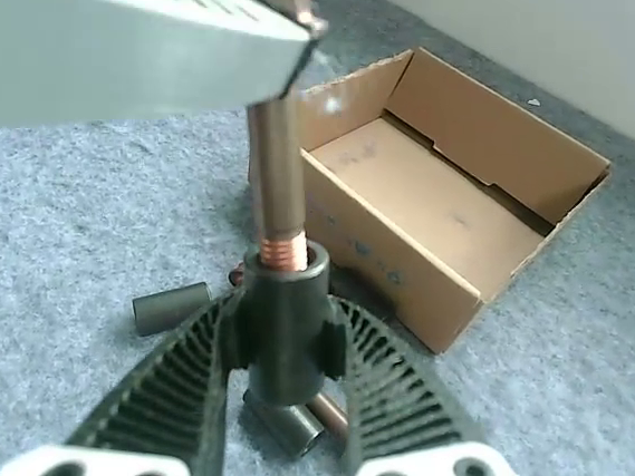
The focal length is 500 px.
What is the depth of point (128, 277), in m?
0.252
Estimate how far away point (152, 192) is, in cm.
29.3
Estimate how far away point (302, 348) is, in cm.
11.5
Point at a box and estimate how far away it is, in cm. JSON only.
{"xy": [441, 186], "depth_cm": 33.8}
